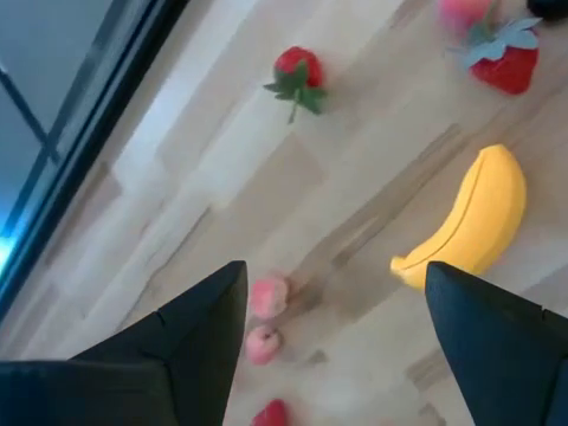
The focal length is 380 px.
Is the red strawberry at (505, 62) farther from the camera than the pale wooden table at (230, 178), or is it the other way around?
the pale wooden table
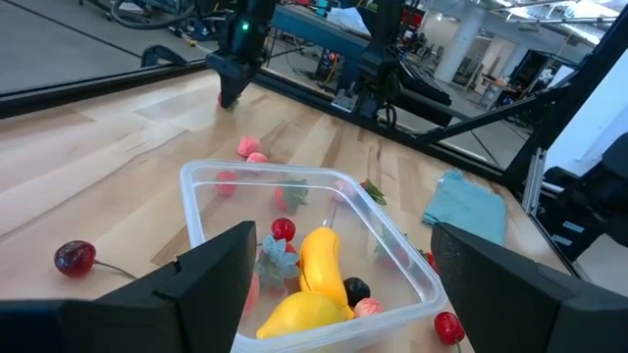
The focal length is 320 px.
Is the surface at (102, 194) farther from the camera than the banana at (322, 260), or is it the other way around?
the surface at (102, 194)
